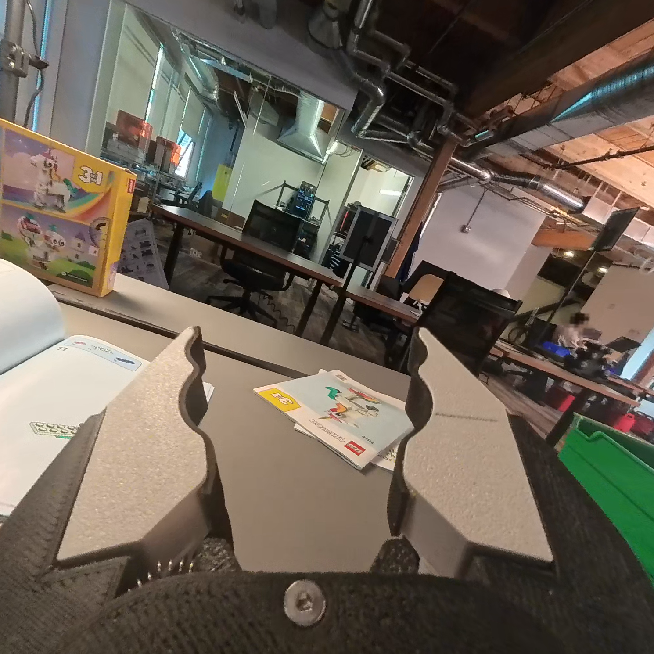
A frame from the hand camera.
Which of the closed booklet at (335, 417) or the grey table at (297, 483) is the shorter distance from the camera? the grey table
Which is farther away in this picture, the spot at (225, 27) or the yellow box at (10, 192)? the spot at (225, 27)
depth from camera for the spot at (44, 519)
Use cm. 5.9 centimetres
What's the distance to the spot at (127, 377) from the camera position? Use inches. 10.5 inches
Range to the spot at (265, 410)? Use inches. 12.1 inches
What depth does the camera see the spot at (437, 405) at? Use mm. 92 millimetres
